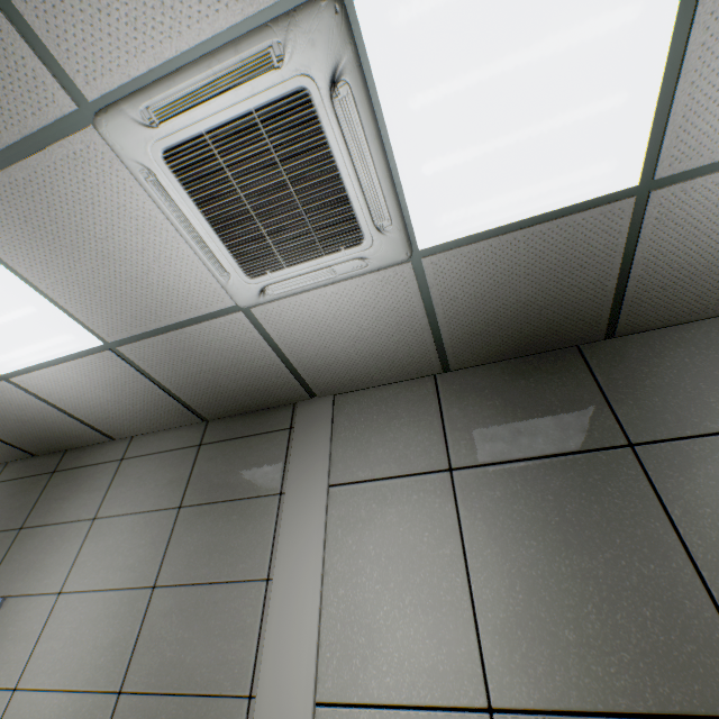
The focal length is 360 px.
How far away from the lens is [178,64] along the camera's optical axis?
48.9 inches

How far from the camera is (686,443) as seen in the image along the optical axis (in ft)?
5.81

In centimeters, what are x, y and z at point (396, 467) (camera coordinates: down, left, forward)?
(66, -22, 221)

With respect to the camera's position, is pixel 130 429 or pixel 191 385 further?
pixel 130 429

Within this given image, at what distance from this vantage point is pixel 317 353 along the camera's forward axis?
7.72ft

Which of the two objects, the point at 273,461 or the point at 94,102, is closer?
the point at 94,102

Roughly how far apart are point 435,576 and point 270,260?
1.76 meters

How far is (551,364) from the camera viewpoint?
2283 millimetres

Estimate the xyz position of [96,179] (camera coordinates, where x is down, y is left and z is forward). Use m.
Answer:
(-0.76, 1.12, 1.52)

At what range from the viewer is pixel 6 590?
2639mm

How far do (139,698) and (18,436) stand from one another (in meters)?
2.58

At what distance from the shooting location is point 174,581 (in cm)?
223

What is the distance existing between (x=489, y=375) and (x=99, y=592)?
2.94 meters

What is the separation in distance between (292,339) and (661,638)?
2.18m

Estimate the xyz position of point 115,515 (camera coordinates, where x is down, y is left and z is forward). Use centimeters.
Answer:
(118, 186, 273)

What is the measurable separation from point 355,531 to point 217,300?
1527 millimetres

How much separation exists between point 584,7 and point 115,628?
3641 millimetres

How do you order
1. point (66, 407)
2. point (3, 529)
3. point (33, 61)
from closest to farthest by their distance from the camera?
1. point (33, 61)
2. point (66, 407)
3. point (3, 529)

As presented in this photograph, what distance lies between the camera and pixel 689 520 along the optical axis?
1586 millimetres

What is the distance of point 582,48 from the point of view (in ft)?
3.92

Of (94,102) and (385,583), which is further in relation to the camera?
(385,583)

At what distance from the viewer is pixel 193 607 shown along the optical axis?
6.86 feet

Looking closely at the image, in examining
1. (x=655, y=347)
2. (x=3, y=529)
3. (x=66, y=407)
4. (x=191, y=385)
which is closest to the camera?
(x=655, y=347)
